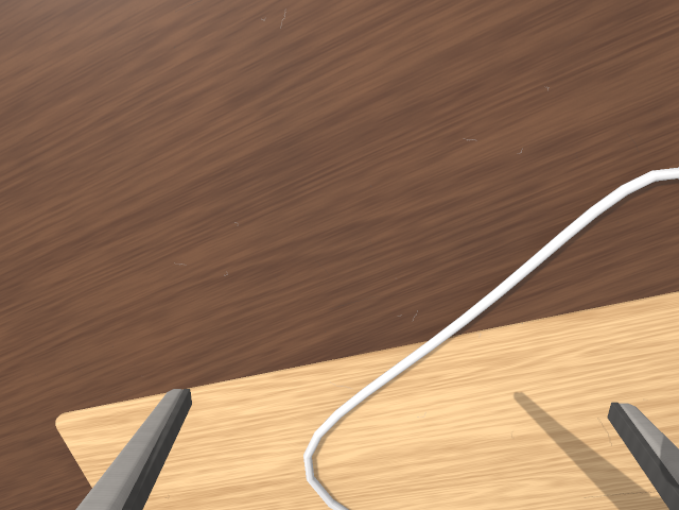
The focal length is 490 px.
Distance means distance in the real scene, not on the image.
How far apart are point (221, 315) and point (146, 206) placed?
7.1 centimetres

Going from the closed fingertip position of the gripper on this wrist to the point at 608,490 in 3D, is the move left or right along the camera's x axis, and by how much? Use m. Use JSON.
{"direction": "right", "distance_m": 0.160}

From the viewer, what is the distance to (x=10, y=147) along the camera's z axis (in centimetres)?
24.4

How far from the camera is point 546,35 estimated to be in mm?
217

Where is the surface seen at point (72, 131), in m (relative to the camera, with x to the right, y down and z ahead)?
(-0.130, -0.060, 0.240)

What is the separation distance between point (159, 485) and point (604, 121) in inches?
13.33

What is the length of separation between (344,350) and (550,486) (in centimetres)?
16.5

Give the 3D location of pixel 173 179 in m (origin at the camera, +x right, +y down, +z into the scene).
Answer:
(-0.084, -0.038, 0.247)

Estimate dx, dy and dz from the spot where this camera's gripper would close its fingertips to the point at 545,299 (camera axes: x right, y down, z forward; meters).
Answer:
(0.100, -0.007, 0.163)

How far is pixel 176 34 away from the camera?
0.221 m

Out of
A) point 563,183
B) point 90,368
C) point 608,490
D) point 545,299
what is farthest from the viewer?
point 608,490

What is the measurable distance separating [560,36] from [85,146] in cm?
22.8

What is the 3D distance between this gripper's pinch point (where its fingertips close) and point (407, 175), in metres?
0.158

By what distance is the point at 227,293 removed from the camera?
271 mm

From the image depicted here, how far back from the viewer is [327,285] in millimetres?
267

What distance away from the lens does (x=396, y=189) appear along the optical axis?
24.6 cm

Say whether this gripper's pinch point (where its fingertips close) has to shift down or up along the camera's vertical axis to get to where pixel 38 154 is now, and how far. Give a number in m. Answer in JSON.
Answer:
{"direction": "up", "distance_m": 0.081}

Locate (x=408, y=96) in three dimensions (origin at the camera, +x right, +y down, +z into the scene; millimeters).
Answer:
(32, -74, 228)

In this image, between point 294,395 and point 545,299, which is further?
point 294,395

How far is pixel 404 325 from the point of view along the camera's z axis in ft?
0.903

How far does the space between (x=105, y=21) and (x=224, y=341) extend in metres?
0.171

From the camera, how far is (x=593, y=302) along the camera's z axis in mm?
266

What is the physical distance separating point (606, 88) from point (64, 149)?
0.853 feet

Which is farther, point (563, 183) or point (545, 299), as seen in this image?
point (545, 299)

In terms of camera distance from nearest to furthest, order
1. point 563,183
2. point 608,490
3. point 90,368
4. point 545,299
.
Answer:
point 563,183 → point 545,299 → point 90,368 → point 608,490

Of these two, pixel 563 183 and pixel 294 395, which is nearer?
pixel 563 183

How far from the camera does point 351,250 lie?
10.19 inches
